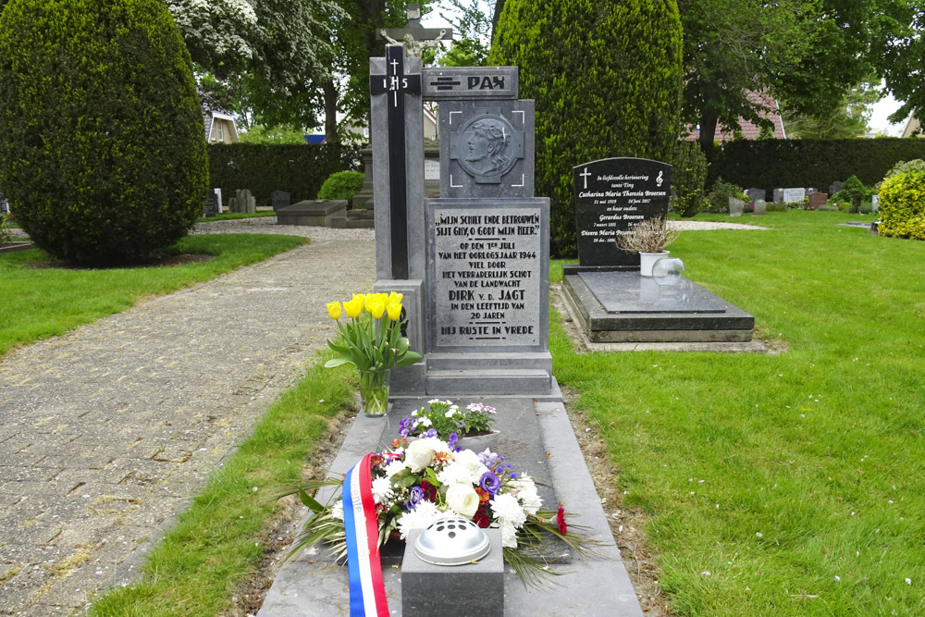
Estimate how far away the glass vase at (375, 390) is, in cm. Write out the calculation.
Edges: (374, 370), (375, 416)
Actual span ≈ 30.6 cm
Apparent span = √((375 - 374)² + (416 - 370)²) = 46 px
Focal length ≈ 710 px
Distance from the camera = focal length · actual span / apparent span = 710 · 30.6 / 46 = 472.3 cm
